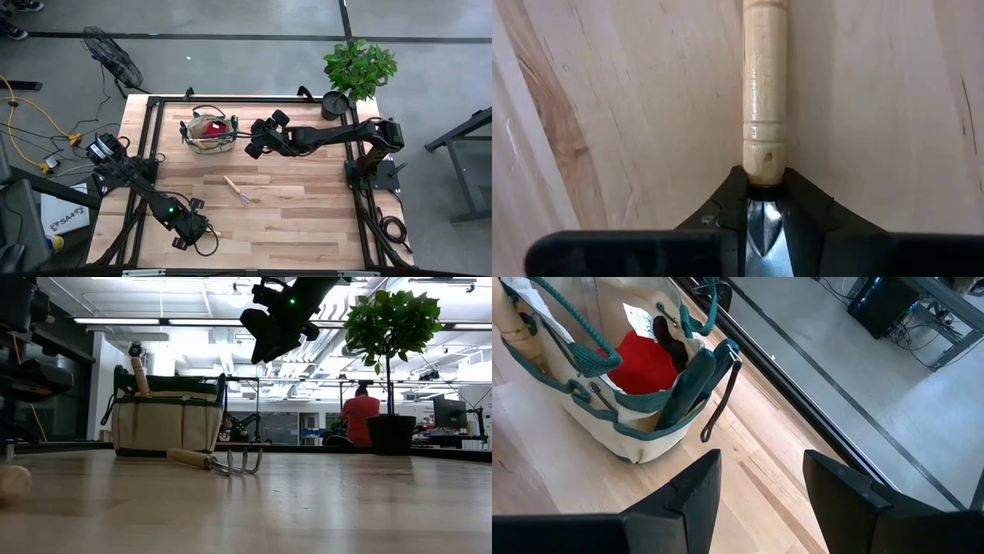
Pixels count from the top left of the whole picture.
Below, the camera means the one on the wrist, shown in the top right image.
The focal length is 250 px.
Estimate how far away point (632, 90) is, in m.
0.098
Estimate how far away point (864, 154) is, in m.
0.106
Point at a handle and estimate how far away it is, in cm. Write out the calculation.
Pixel: (762, 115)
Endpoints: (742, 92), (785, 92)
Size in the image = 785 - 742 = 43 px
Physical size ≈ 1.5 cm
Distance = focal length * physical size / size in the image = 250 * 1.5 / 43 = 8.7 cm
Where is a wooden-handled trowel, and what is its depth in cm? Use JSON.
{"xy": [762, 84], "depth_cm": 8.9}
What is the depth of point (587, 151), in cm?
10.0
